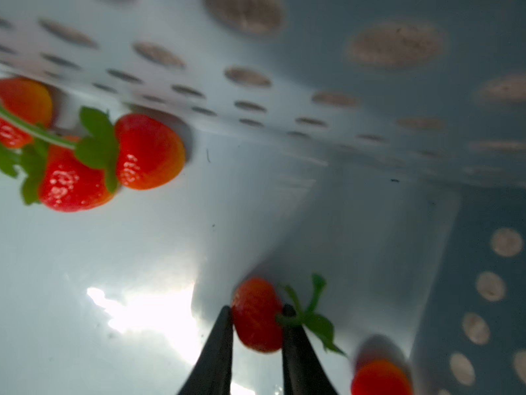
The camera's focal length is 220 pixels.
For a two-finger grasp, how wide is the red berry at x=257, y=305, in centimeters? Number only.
1.7

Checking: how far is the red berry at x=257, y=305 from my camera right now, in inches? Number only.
3.3

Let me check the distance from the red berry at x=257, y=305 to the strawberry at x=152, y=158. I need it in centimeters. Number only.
6.2

